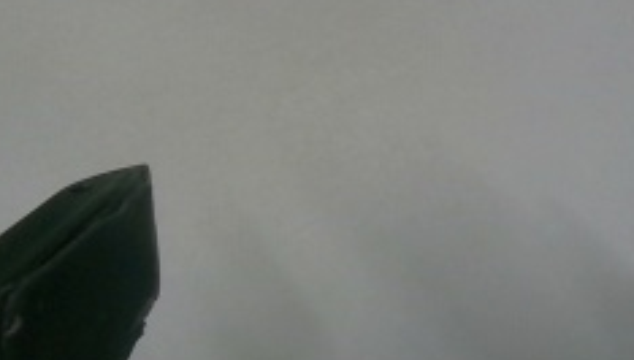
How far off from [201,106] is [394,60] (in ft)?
0.231

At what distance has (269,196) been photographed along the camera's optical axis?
7.08 inches

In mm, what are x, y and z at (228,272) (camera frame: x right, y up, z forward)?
(-24, -25, 165)

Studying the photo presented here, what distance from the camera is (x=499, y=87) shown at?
0.661 ft

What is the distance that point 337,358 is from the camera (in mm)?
147

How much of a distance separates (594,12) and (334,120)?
0.118 m

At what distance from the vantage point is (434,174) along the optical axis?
0.591 feet

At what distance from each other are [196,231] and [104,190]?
9.4 centimetres

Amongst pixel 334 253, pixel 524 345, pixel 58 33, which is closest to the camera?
pixel 524 345

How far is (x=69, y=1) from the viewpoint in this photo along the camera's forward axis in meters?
0.250

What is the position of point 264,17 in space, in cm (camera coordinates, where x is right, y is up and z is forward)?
(-2.0, 6.5, 23.4)

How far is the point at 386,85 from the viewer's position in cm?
20.6

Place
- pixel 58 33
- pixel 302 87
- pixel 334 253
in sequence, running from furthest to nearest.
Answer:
pixel 58 33
pixel 302 87
pixel 334 253

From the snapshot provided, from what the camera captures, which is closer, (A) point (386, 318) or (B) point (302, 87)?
(A) point (386, 318)

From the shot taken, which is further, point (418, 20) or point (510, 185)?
point (418, 20)

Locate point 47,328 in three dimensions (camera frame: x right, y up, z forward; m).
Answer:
(-0.028, -0.016, 0.066)

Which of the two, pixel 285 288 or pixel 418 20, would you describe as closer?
pixel 285 288

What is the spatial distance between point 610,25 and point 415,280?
0.453 ft

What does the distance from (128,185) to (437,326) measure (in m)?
0.095

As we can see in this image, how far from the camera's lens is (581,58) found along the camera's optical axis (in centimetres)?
20.8

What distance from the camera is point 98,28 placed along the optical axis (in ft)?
0.776

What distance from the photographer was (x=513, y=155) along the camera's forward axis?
18.2cm

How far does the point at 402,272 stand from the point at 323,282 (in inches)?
0.85
